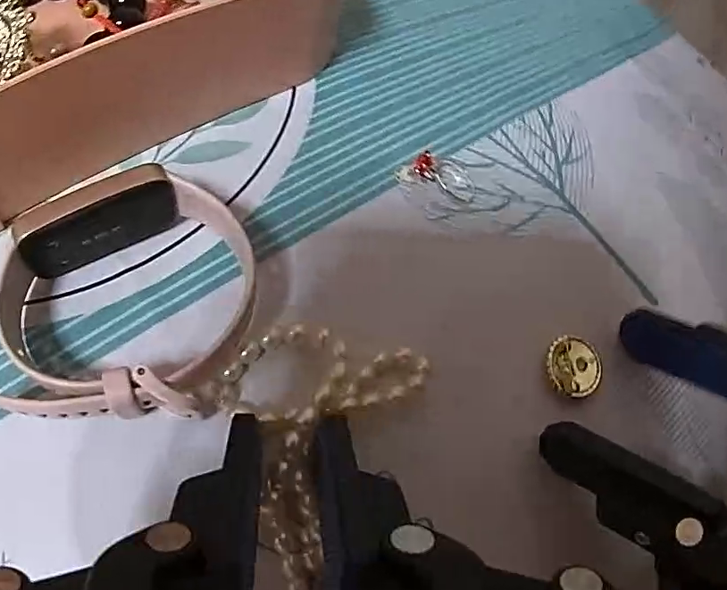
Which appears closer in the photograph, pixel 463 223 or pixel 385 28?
pixel 463 223

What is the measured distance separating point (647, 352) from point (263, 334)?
0.116m

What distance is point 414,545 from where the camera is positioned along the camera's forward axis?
0.077 m

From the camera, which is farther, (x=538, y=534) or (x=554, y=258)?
(x=554, y=258)

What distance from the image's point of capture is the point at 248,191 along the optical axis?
15.7 centimetres

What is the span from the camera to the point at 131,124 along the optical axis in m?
0.143

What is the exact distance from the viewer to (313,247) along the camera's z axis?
0.501 ft

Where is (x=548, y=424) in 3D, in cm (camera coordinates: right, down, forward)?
(5.3, 3.6, 14.5)

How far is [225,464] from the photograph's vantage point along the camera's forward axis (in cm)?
9.7

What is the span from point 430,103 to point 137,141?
0.338 feet

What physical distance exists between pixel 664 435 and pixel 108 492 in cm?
16.1

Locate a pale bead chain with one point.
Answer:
(336,369)

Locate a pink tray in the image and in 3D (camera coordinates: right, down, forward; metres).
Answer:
(102, 67), at (-0.063, -0.058, 0.118)

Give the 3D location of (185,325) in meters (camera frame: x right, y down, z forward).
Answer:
(-0.045, 0.008, 0.135)

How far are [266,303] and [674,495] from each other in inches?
4.42

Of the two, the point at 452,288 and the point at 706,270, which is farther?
the point at 706,270

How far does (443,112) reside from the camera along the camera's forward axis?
190 mm

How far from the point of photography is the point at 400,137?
17.9 centimetres

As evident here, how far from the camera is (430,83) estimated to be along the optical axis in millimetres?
196

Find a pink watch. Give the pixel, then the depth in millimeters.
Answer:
[121,272], 137 millimeters
